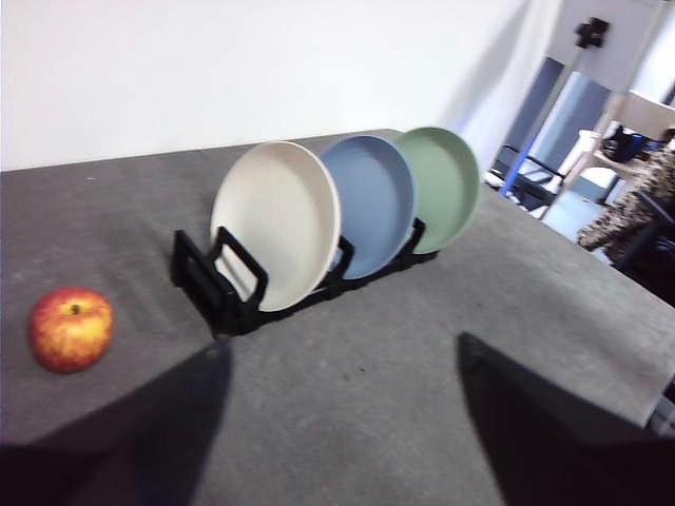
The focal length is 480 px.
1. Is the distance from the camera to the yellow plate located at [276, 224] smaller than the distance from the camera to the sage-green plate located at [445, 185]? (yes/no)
Yes.
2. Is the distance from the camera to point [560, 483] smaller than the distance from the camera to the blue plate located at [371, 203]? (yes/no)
Yes.
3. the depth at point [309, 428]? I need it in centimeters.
47.2 centimeters from the camera.
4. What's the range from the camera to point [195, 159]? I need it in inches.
Its depth is about 32.6 inches.
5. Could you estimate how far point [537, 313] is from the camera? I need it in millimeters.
Approximately 735 millimeters.
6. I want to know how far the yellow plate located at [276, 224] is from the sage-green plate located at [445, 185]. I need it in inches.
11.5 inches or so.
